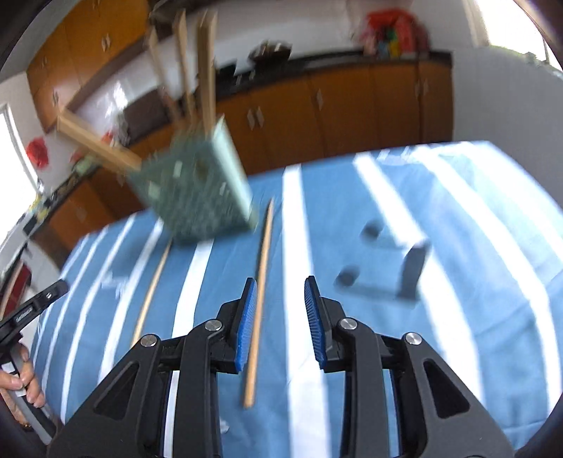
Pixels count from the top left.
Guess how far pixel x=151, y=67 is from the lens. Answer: About 128.2 cm.
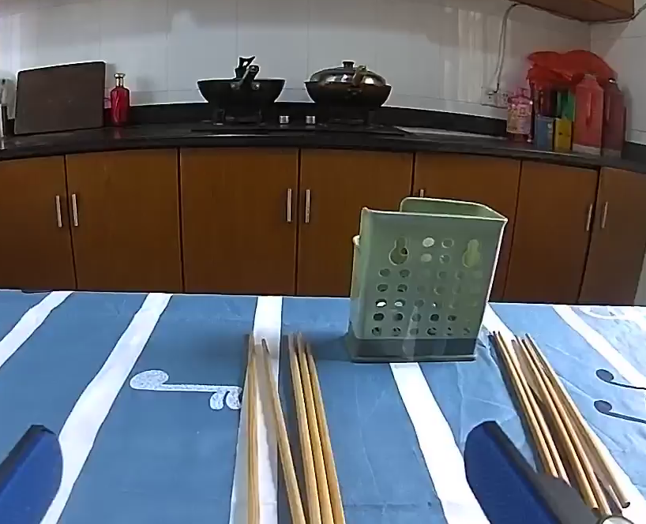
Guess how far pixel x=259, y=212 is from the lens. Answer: About 158.7 cm.
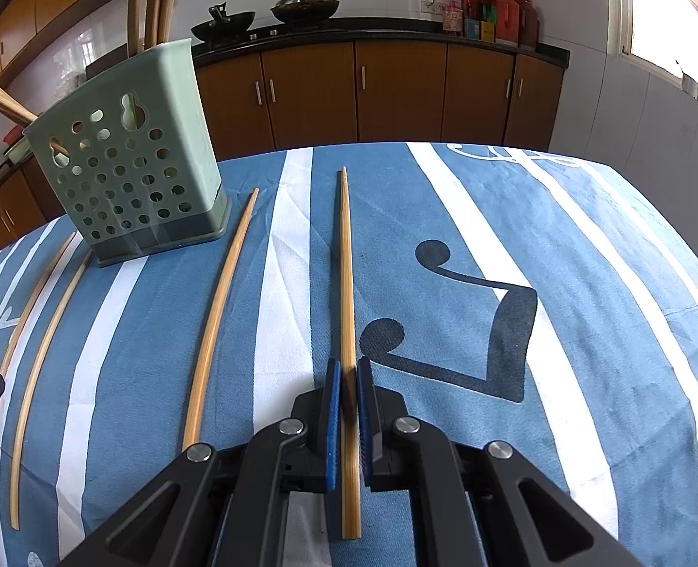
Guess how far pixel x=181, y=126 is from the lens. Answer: About 14.3 cm.
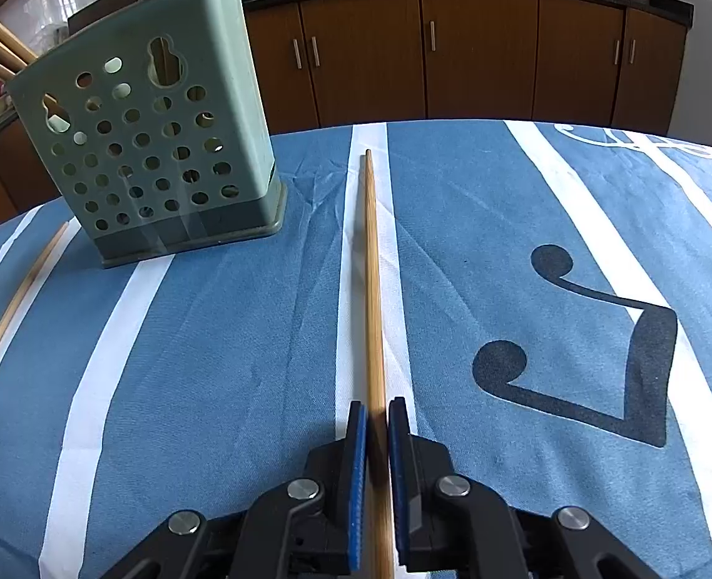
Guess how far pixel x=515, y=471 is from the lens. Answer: About 11.1 cm.
